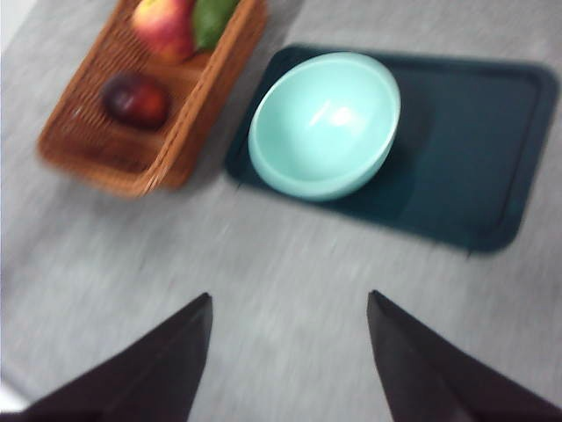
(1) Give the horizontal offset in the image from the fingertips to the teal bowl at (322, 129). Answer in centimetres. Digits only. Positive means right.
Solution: +3.2
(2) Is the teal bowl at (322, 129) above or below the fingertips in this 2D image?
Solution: Above
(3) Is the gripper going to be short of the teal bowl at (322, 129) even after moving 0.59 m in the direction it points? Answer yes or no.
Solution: No
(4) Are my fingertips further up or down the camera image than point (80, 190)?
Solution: Down
